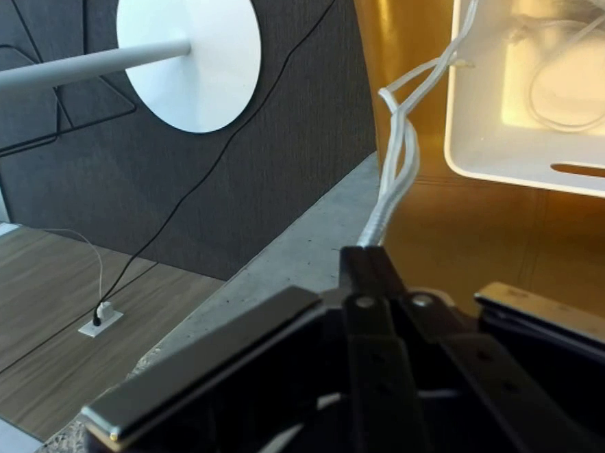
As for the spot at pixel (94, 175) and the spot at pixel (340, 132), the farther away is the spot at pixel (94, 175).
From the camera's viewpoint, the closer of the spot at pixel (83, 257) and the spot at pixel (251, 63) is the spot at pixel (251, 63).
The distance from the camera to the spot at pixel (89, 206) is 215 cm.
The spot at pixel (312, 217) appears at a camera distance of 107 cm.
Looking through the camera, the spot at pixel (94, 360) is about 158 cm away.
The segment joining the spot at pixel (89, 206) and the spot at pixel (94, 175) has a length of 17 cm.
